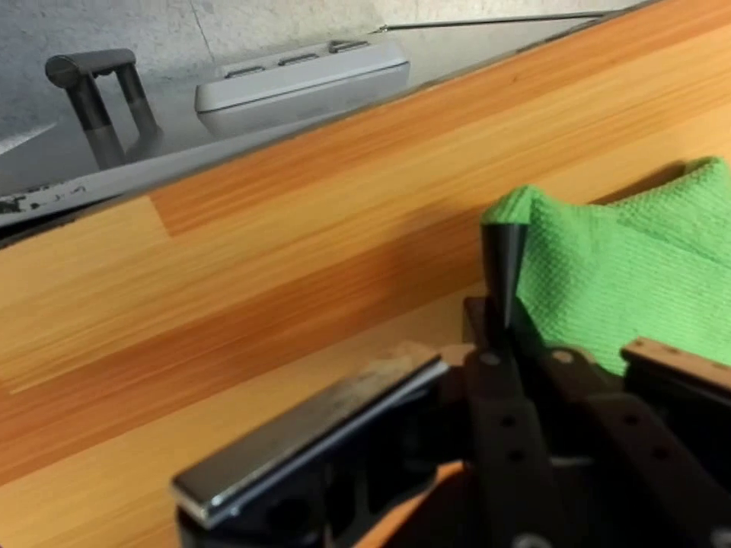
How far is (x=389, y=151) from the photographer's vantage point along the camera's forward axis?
197 mm

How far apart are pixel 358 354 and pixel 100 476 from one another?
0.355ft

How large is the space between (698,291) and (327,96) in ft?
0.621

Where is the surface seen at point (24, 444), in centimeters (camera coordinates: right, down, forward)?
(-12.2, 6.2, 21.0)

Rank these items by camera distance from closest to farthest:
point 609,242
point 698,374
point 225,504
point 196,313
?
point 225,504, point 698,374, point 609,242, point 196,313

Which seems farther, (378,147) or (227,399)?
(227,399)

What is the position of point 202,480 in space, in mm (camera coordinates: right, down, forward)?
(-25, 31, 87)

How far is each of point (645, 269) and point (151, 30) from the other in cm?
71.4

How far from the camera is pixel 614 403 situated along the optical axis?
0.329 feet

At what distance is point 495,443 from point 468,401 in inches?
0.77

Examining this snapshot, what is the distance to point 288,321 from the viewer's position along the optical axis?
8.37 inches

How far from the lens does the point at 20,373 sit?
20.1 centimetres

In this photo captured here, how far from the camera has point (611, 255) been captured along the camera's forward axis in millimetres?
176

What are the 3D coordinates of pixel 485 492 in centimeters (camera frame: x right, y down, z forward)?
(1.7, 3.1, 7.8)

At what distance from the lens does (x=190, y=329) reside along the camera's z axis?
0.678 feet

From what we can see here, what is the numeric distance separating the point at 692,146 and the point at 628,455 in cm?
17.9

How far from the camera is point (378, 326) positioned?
221mm

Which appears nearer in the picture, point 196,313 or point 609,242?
point 609,242

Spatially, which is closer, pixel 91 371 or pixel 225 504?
pixel 225 504

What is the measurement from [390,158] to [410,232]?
2.9cm

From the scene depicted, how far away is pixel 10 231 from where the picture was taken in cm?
20.1

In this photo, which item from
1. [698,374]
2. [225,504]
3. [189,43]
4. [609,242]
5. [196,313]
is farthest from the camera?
[189,43]

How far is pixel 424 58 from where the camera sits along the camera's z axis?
11.45 inches
